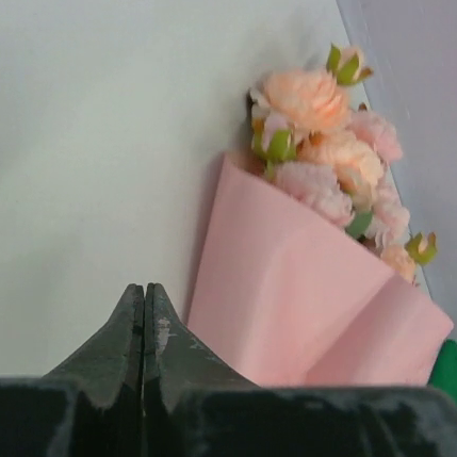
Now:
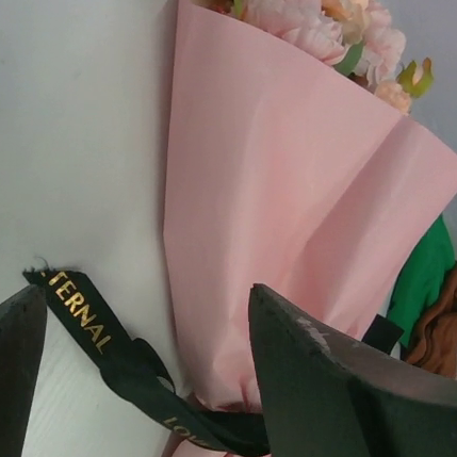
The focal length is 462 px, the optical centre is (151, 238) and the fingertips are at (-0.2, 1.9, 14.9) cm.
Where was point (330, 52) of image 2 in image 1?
[338, 217]
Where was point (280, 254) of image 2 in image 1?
[285, 373]
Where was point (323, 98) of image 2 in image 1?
[329, 254]
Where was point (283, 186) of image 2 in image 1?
[292, 322]
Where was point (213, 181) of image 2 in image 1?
[233, 309]
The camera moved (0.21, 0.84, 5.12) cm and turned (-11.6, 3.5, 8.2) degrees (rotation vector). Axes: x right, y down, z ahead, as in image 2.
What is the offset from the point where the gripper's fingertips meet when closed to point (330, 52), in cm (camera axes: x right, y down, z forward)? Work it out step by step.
Same point in image 1: (338, 217)
Lens distortion: small
Without the rotation = (338, 217) rotated by (11.6, -3.5, -8.2) degrees = (300, 98)
Parallax in y = 98 − 52 = 46 px
Pixels from centre = 98 − 238 = -140 px
Depth = (focal length × move down − pixels from centre × move ahead) / parallax = (462 × 0.84 − (-140) × 5.12) / 46 = (388.08 − (-716.8)) / 46 = 1104.88 / 46 = 24.0 cm
Right of the camera ≈ 9.4 cm
Down from the camera ≈ -9.7 cm
From the fingertips = (right, down, depth) − fingertips = (9.4, -9.7, 24.0) − (-0.2, 1.9, 14.9) = (9.6, -11.6, 9.1) cm
Between the fingers? no
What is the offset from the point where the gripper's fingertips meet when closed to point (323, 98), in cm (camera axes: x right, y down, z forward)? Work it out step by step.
Same point in image 1: (329, 254)
Lens distortion: small
Without the rotation = (329, 254) rotated by (11.6, -3.5, -8.2) degrees = (294, 137)
Parallax in y = 137 − 98 = 39 px
Pixels from centre = 137 − 238 = -101 px
Depth = (focal length × move down − pixels from centre × move ahead) / parallax = (462 × 0.84 − (-101) × 5.12) / 39 = (388.08 − (-517.12)) / 39 = 905.2 / 39 = 23.2 cm
Right of the camera = (x − centre x) × depth / focal length = (323 − 151) × 23.2 / 462 = 8.6 cm
Down from the camera = (y − centre y) × depth / focal length = (98 − 238) × 23.2 / 462 = -7.0 cm
From the fingertips = (right, down, depth) − fingertips = (8.6, -7.0, 23.2) − (-0.2, 1.9, 14.9) = (8.8, -8.9, 8.3) cm
Between the fingers? no
